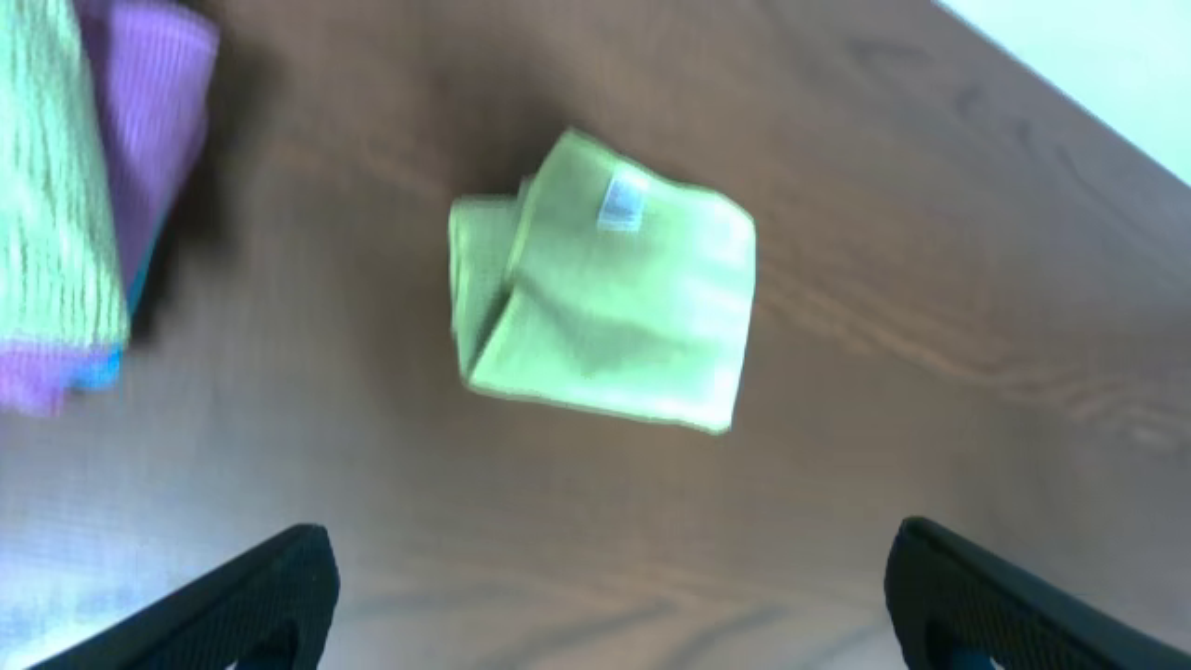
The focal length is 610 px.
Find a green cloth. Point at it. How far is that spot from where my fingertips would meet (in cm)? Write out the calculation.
Where the fingertips would meet: at (594, 549), depth ≈ 9.5 cm
Green cloth: at (602, 289), depth ≈ 29.7 cm
Forward = object depth - fingertip depth = 29.7 - 9.5 = 20.2 cm
Right of the fingertips ≈ 0.2 cm
Down from the fingertips ≈ -5.6 cm
Total distance = √(forward² + right² + down²) = √(20.2² + 0.2² + (-5.6)²) = 21.0 cm
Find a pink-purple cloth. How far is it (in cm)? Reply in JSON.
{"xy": [151, 43], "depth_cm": 18.8}
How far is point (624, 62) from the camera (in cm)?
37.1
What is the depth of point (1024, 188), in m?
0.57
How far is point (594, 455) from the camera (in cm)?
32.9
